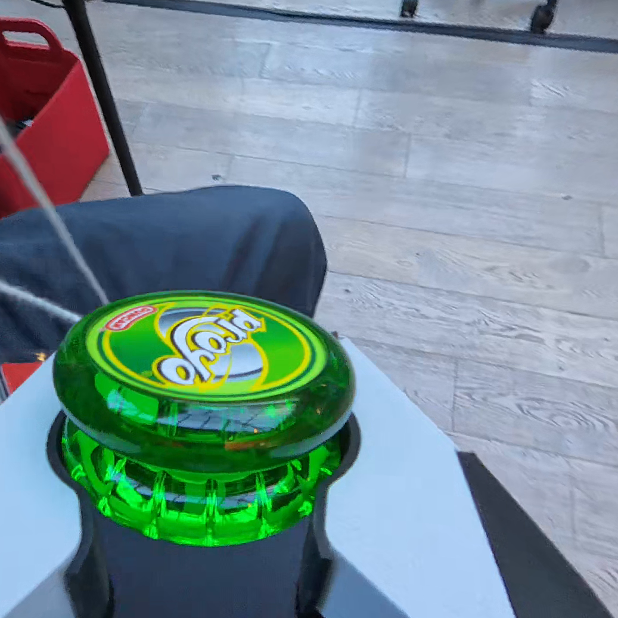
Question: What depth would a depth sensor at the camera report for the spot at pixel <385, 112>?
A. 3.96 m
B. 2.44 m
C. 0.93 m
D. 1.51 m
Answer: D.

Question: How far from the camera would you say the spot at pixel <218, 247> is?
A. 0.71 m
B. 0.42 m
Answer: B.

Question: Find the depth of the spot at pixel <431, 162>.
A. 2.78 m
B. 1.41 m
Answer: B.

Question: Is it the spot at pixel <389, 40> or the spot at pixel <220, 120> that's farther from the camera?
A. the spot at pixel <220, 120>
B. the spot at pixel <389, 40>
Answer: B.

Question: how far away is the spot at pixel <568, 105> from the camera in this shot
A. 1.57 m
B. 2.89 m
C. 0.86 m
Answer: A.

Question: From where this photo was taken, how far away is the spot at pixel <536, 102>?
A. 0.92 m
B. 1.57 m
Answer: B.

